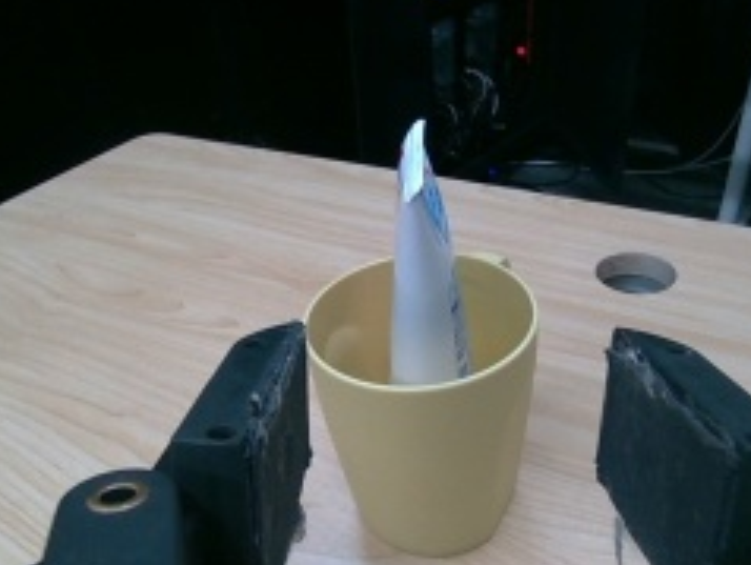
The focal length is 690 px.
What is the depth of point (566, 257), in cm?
46.1
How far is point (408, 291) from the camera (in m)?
0.227
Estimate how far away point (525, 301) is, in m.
0.257
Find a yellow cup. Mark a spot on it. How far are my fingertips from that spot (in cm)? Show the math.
Where the fingertips would meet: at (453, 396), depth ≈ 11.2 cm
Yellow cup: at (427, 440), depth ≈ 23.3 cm
Forward = object depth − fingertip depth = 23.3 − 11.2 = 12.1 cm
Right of the fingertips ≈ 0.1 cm
Down from the fingertips ≈ 2.2 cm
Total distance = √(forward² + right² + down²) = √(12.1² + 0.1² + 2.2²) = 12.3 cm
